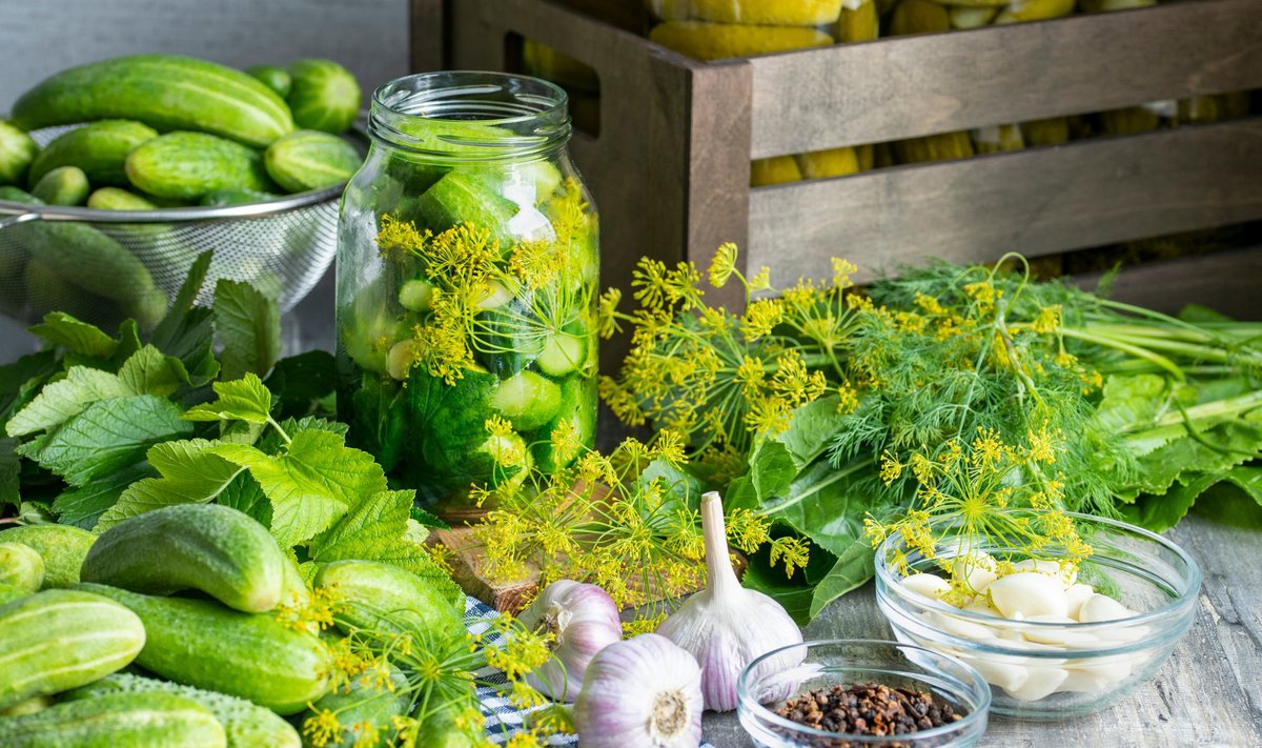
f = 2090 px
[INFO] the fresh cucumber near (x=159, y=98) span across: 1.6 in
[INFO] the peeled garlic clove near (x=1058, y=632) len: 1.1 in
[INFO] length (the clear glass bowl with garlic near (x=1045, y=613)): 4.6 in
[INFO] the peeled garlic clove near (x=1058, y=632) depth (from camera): 30.2 in
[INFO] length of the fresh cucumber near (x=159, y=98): 5.4 in
